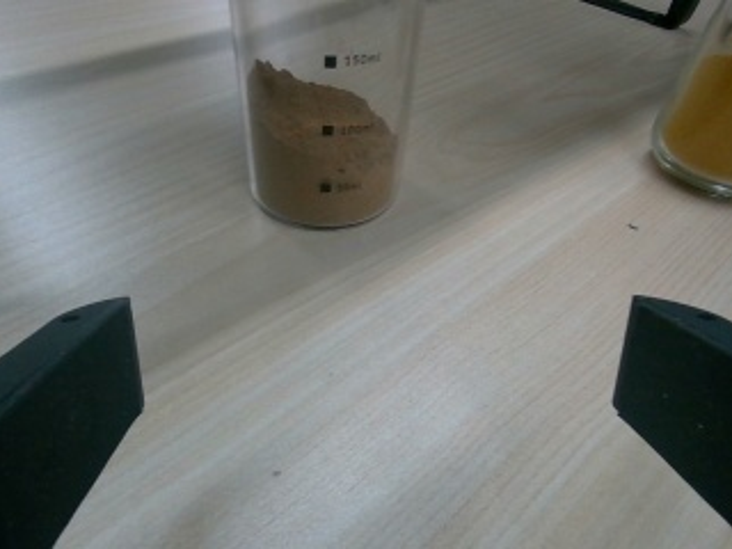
<question>Tell me the distance from the viewpoint to the spot at pixel [346, 470]. Roughly is fine.</question>
<answer>12 cm</answer>
<question>Relative to the camera, is the spot at pixel [504, 245] farther off than the spot at pixel [614, 458]?</question>
<answer>Yes</answer>
<question>What's the as-the-crow-flies distance from the spot at pixel [504, 245] to the spot at pixel [595, 255]? Roughly is fine.</question>
<answer>3 cm</answer>
<question>Could you estimate how far the spot at pixel [646, 273] is from the camera? Roughly is fine.</question>
<answer>19 cm</answer>
<question>Which sits closer to the camera, the spot at pixel [586, 241] or the spot at pixel [140, 330], in this frame?</question>
<answer>The spot at pixel [140, 330]</answer>
<question>Looking at this photo, what's the depth of the spot at pixel [595, 255]? Roughly is fine.</question>
<answer>19 cm</answer>
<question>distance from the spot at pixel [346, 470] to the spot at pixel [646, 273]? Roughly is fine.</question>
<answer>13 cm</answer>
